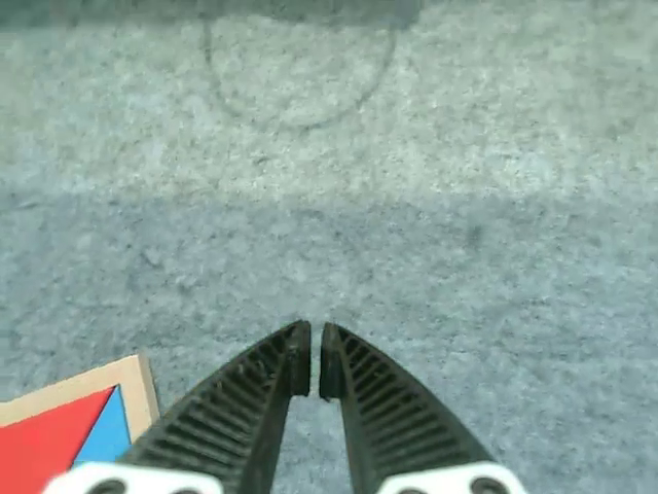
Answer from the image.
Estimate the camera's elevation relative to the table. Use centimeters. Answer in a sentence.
The camera is at 19.5 cm.

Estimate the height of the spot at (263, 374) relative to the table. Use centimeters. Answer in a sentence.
It's 8.8 cm up.

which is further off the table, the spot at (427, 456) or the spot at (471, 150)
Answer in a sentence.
It's the spot at (427, 456).

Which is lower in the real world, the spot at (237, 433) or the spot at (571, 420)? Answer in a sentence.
It's the spot at (571, 420).

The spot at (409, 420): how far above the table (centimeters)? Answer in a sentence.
Its height is 9.8 cm.

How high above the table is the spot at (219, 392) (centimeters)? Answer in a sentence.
Its height is 9.8 cm.

